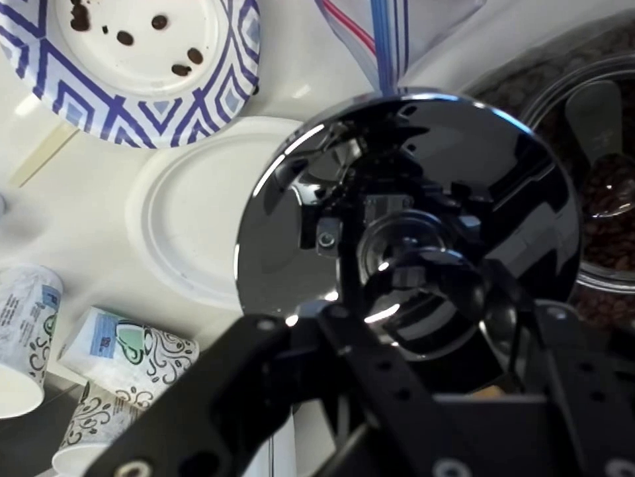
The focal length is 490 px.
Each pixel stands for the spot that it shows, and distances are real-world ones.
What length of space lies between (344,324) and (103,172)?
0.335 metres

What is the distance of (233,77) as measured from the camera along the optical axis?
0.320 m

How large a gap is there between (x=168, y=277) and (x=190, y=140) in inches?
6.40

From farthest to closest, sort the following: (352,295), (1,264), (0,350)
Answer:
1. (1,264)
2. (0,350)
3. (352,295)

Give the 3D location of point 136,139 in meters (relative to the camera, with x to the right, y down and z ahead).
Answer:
(-0.123, -0.067, 0.333)

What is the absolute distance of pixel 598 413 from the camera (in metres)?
0.082

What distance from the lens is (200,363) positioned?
4.13 inches

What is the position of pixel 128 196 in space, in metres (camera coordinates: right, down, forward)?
(-0.159, -0.035, 0.411)

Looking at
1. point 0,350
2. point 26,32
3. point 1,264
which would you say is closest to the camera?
point 26,32

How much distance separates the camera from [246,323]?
0.118 metres

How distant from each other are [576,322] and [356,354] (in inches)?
2.42

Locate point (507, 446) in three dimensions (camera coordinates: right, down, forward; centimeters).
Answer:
(3.3, 3.6, 8.4)

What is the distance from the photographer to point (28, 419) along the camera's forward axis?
101.9cm

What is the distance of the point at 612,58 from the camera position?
251mm

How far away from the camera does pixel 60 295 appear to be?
0.469 metres

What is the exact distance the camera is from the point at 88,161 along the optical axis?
1.267ft

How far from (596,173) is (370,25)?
0.555 ft

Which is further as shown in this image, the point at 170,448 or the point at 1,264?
the point at 1,264

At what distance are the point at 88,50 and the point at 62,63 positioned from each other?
0.79 inches

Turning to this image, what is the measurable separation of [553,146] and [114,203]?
0.339 meters

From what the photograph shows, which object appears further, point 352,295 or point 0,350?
point 0,350

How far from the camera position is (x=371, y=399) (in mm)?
86

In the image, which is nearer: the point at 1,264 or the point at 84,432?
the point at 1,264
